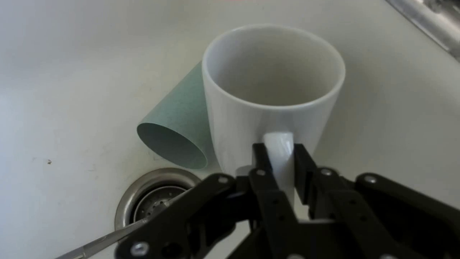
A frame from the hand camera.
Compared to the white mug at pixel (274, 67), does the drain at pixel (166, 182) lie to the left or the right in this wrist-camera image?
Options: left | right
left
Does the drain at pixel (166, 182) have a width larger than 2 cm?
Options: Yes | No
Yes
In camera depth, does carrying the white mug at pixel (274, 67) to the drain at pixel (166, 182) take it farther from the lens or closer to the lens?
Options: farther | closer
farther
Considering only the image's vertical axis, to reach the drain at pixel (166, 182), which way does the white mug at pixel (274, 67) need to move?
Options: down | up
down
